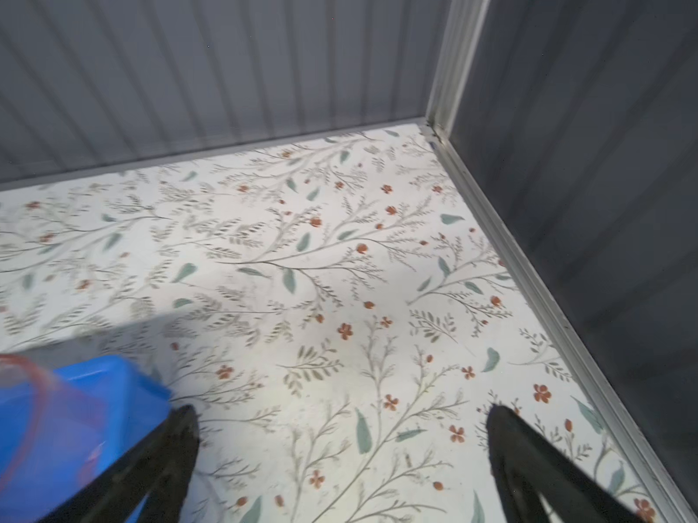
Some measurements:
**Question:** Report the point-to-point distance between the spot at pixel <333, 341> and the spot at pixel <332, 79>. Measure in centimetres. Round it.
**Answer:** 39 centimetres

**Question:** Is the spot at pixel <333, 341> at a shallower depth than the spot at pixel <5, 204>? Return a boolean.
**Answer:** true

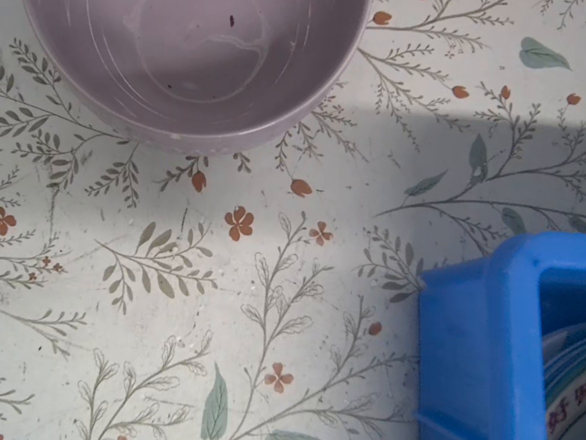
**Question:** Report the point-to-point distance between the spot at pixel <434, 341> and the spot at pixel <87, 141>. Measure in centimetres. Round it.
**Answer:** 20 centimetres

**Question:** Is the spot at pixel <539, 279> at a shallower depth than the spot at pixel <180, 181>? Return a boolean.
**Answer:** true

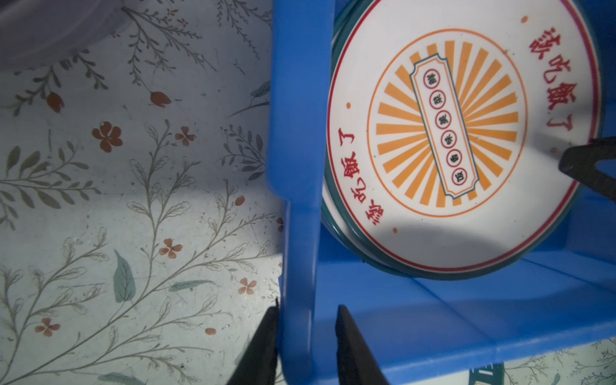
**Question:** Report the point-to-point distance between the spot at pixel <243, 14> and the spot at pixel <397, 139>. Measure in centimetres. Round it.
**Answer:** 14 centimetres

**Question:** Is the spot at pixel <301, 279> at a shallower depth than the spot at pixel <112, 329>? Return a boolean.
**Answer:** true

